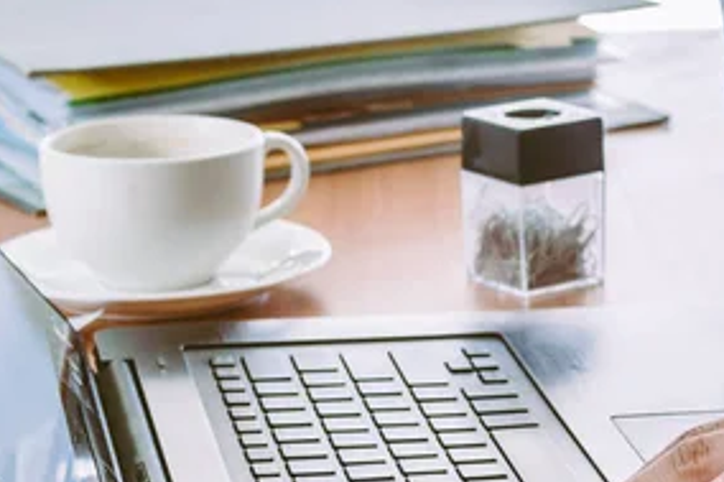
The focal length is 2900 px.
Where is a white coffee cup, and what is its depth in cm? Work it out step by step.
Pixel: (161, 195)
Endpoints: (47, 205), (307, 179)
Size in pixels = √((307 − 47)² + (205 − 179)²) = 261 px
Physical size ≈ 11.4 cm
Depth = focal length × physical size ÷ size in pixels = 2900 × 11.4 ÷ 261 = 126.7 cm
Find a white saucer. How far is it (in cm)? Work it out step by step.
Pixel: (207, 297)
Endpoints: (31, 281), (327, 261)
Size in pixels = √((327 − 31)² + (281 − 261)²) = 297 px
Physical size ≈ 13.4 cm
Depth = focal length × physical size ÷ size in pixels = 2900 × 13.4 ÷ 297 = 130.8 cm
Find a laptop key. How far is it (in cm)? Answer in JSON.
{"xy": [551, 467], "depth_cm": 105.1}
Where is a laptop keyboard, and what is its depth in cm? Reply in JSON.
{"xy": [406, 467], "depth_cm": 104.7}
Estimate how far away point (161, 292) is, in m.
1.286
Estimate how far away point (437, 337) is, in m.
1.193
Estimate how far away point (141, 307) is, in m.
1.272
